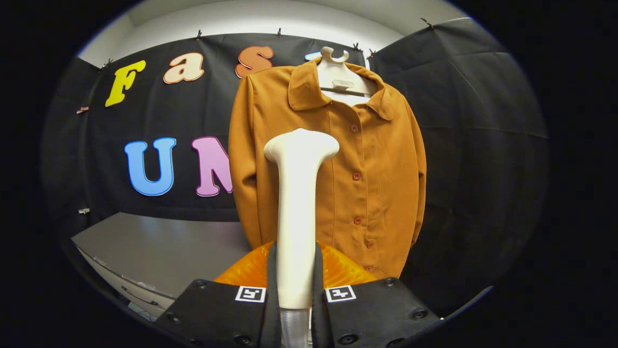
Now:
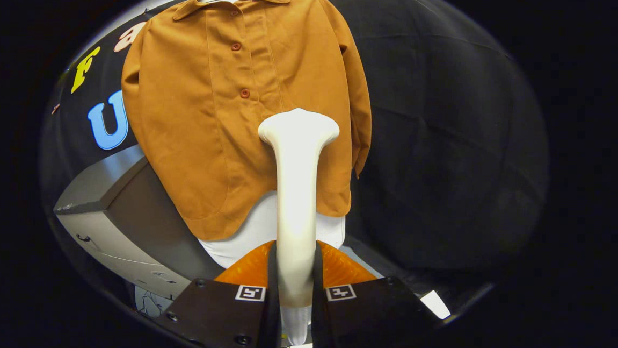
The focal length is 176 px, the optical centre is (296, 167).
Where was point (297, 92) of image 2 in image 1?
[389, 214]
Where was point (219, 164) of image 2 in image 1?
hidden
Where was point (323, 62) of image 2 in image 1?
[408, 187]
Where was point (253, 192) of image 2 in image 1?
hidden
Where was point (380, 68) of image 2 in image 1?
hidden
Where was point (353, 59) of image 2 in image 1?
[422, 179]
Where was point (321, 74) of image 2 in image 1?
[405, 197]
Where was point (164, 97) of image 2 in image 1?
hidden
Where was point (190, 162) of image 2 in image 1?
hidden
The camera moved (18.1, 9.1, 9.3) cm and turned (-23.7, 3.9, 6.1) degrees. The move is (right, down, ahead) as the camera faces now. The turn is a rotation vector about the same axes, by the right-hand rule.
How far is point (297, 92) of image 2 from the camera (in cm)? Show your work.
Match in image 1: (389, 214)
Lens distortion: too large to triangulate
Depth by eye ≈ 26.7 cm
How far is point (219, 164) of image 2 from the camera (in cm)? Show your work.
Match in image 1: hidden, so can't triangulate
Depth by eye ≈ 26.3 cm
